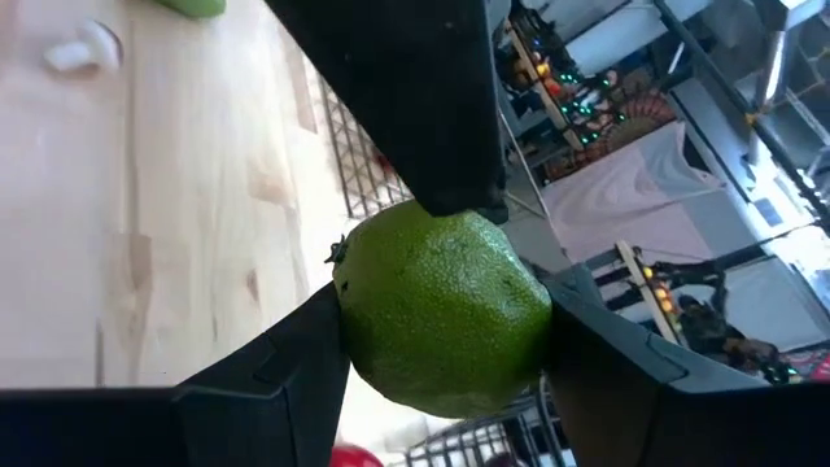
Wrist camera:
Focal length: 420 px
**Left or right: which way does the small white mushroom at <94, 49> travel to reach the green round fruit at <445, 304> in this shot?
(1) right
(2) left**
1

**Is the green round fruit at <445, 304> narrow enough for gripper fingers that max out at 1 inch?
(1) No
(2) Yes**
1

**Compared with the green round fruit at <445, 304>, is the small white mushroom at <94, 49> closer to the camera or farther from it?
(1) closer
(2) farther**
2

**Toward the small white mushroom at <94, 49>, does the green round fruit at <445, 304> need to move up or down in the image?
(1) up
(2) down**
1

